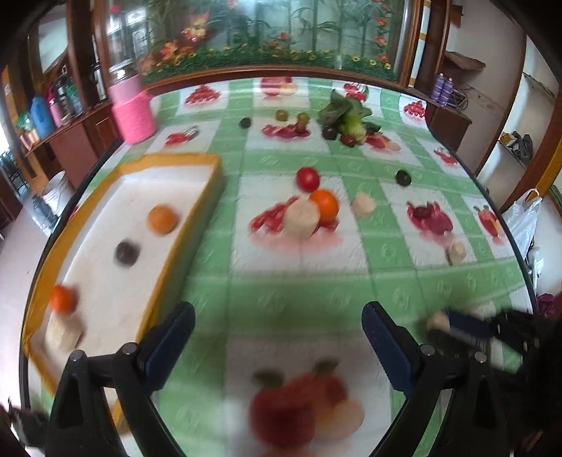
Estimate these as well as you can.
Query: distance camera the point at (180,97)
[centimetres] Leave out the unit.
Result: 42.0
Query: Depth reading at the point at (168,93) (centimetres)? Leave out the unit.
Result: 41.3
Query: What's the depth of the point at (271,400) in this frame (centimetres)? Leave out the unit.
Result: 13.0
